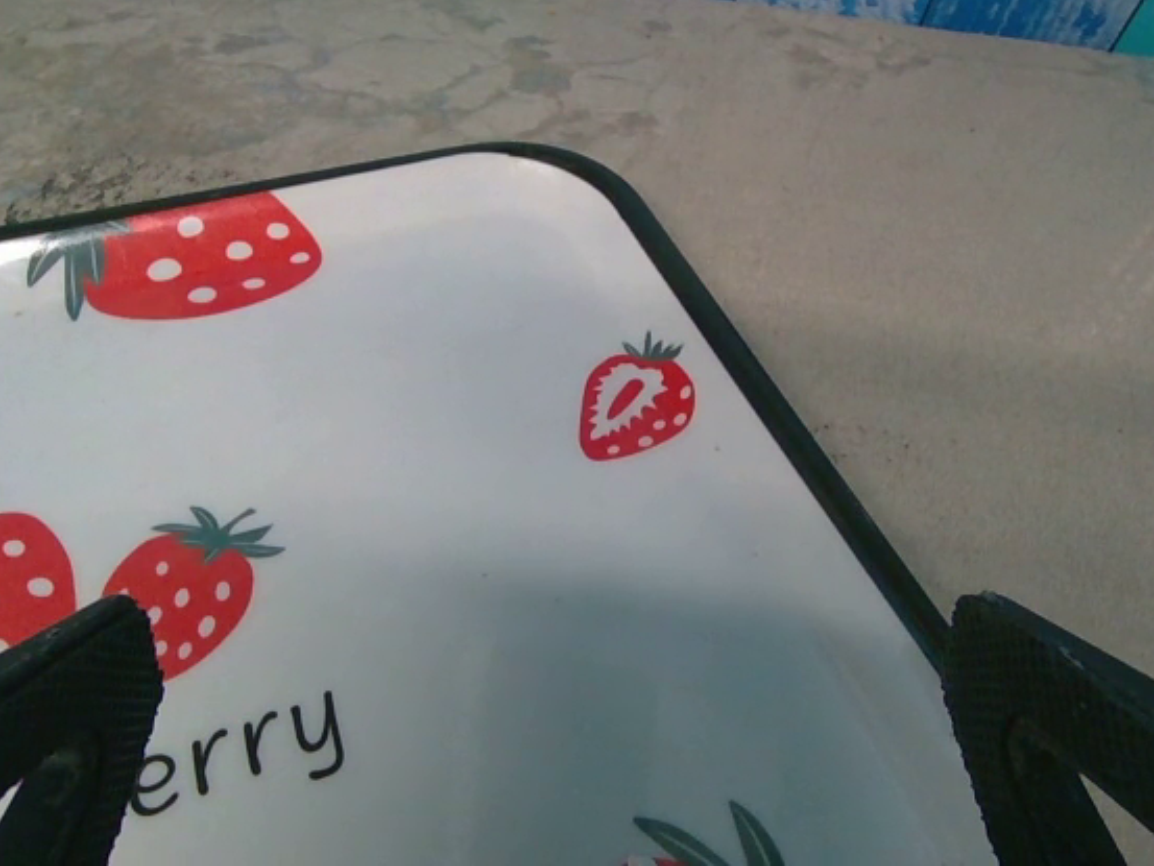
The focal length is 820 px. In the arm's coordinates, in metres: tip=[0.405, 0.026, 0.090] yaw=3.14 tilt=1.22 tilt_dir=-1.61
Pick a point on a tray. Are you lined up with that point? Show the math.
Tray: pixel (453, 491)
Going straight down, the gripper lands at: (519, 814)
Error right in the picture ≈ -0.017 m
Error up in the picture ≈ 0.071 m
Picture right, in the arm's axes = (cos(yaw), sin(yaw)) = (cos(3.14), sin(3.14)) = (-1.000, 0.002)
Picture up, in the arm's axes = (-sin(yaw), cos(yaw)) = (-0.002, -1.000)
Move = error right × picture right + error up × picture up = -0.017 × (-1.000, 0.002) + 0.071 × (-0.002, -1.000) = (0.017, -0.071) m
Target = tip + move = (0.405, 0.026) + (0.017, -0.071) = (0.422, -0.045) m
Length of the move = √(0.017² + (-0.071)²) = 0.073 m
Lined up (within 0.02 m)? 0.073 ≥ 0.02, so no
